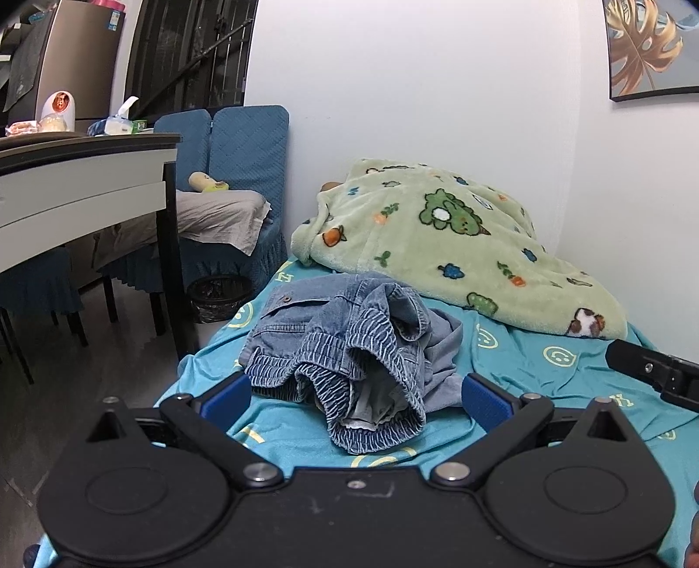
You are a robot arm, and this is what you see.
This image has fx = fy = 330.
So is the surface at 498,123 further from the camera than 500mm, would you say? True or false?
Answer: true
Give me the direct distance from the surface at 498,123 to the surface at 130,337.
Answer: Measured in 3D, the distance from the surface at 498,123 to the surface at 130,337 is 1725mm.
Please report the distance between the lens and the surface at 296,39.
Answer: The surface at 296,39 sits 1039mm from the camera.
